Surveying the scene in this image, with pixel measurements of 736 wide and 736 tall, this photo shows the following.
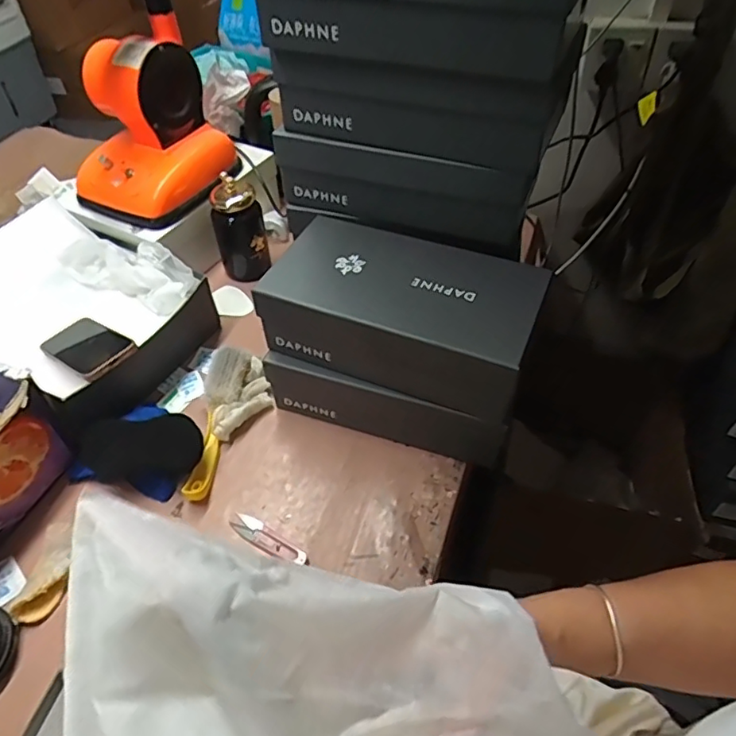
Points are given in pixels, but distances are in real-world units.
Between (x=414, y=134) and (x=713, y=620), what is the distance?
1.662ft

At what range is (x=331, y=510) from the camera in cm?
66.3

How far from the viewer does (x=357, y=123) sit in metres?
0.62

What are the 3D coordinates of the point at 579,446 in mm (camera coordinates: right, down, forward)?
(517, 191, 1382)

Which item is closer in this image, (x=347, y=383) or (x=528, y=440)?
(x=347, y=383)

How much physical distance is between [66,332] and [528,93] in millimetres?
636

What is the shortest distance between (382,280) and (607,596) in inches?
15.10

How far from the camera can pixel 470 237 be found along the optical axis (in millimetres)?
670

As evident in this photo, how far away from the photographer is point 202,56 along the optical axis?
1.22 metres

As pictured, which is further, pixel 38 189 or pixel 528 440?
pixel 528 440

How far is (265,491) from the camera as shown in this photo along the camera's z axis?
67.9 cm

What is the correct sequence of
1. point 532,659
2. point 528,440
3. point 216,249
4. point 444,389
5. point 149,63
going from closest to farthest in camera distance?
point 532,659
point 444,389
point 149,63
point 216,249
point 528,440

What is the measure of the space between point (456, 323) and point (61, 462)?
0.49 m

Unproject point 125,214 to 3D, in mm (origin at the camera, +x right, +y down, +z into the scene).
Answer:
(-363, -230, 850)

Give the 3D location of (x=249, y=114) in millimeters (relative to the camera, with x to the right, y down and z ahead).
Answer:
(-205, -440, 984)

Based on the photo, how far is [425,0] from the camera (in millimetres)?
512

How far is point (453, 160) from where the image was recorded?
60.8cm

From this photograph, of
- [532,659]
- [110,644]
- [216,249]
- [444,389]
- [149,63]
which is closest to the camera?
[110,644]

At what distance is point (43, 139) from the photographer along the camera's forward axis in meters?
1.25

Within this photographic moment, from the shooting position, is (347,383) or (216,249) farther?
(216,249)

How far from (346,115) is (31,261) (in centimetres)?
51.8

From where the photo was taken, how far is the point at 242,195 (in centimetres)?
83.9

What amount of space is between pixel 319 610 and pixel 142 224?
2.294 ft
